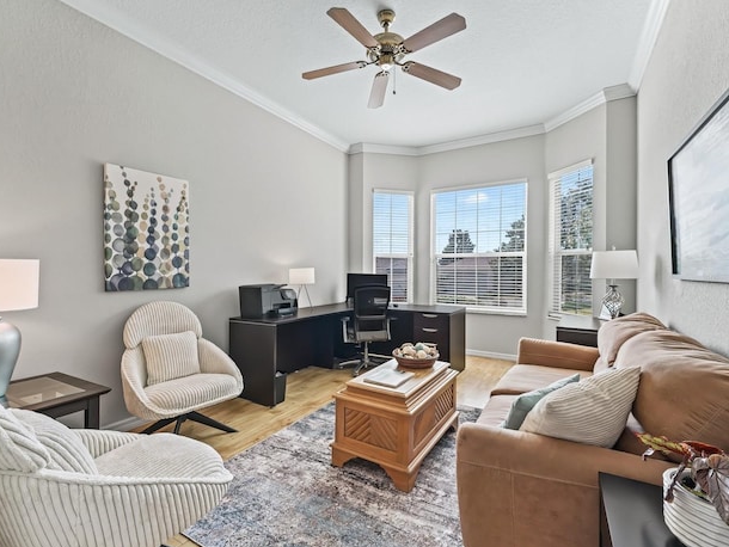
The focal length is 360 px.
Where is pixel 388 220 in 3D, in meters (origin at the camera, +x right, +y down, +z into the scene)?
(0.37, -0.79, 5.36)

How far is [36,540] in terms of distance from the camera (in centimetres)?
100

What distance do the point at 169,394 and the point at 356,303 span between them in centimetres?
214

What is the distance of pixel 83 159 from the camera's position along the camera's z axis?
2439 mm

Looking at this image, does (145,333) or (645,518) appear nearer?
(645,518)

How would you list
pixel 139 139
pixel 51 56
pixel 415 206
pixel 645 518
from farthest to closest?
1. pixel 415 206
2. pixel 139 139
3. pixel 51 56
4. pixel 645 518

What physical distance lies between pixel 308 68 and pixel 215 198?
1.45 meters

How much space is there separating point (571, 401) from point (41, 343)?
2899mm

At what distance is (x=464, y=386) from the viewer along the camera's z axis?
147 inches

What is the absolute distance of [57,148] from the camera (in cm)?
231

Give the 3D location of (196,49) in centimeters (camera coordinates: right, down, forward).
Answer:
(-138, -184, 297)

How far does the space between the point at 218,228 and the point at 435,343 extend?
8.50ft

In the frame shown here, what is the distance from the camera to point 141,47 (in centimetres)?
277

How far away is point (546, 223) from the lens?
446 centimetres

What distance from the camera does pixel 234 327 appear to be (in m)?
3.39

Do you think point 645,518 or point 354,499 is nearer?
point 645,518

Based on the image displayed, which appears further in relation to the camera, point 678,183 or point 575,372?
point 575,372

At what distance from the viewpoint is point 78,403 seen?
6.01ft

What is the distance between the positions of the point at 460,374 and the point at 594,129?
2.99 metres

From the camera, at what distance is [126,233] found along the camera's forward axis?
2660 mm

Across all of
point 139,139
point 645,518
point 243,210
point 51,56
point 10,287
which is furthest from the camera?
point 243,210

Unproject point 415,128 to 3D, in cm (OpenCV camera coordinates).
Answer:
(65, -185, 460)

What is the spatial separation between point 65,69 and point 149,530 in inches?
108
